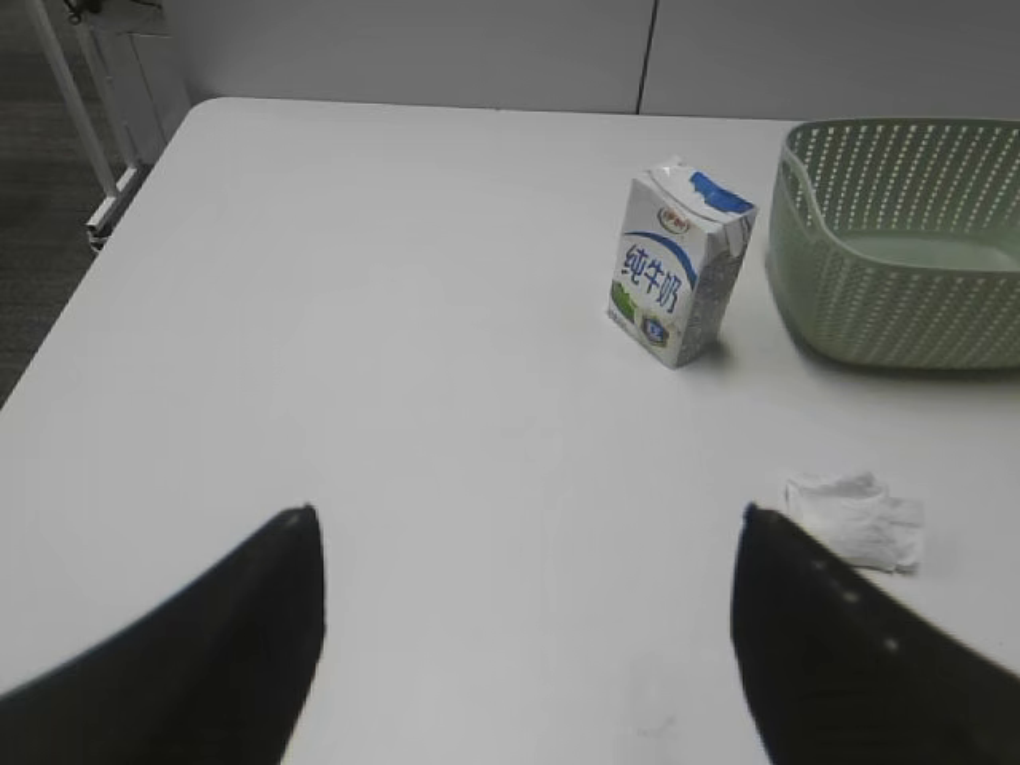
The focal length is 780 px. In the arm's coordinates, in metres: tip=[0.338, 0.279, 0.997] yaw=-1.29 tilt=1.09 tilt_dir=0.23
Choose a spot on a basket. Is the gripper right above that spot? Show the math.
Basket: at (893, 303)
Where the gripper would land: below the picture
Gap right in the picture ≈ 0.218 m
Gap up in the picture ≈ 0.255 m
Picture right, in the arm's axes = (cos(yaw), sin(yaw)) = (cos(-1.29), sin(-1.29)) = (0.277, -0.961)
Picture up, in the arm's axes = (-sin(yaw), cos(yaw)) = (0.961, 0.277)
Move = gap right × picture right + gap up × picture up = 0.218 × (0.277, -0.961) + 0.255 × (0.961, 0.277) = (0.305, -0.139) m
New position = tip + move = (0.338, 0.279) + (0.305, -0.139) = (0.643, 0.140) m
Length of the move = √(0.305² + (-0.139)²) = 0.335 m
Lined up (within 0.02 m)? 0.335 ≥ 0.02, so no
